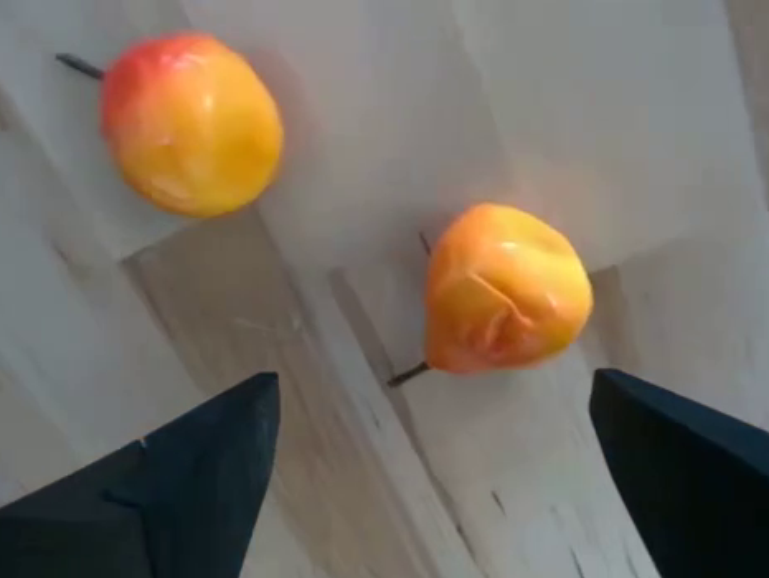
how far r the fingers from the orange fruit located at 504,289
Something like 3.0cm.
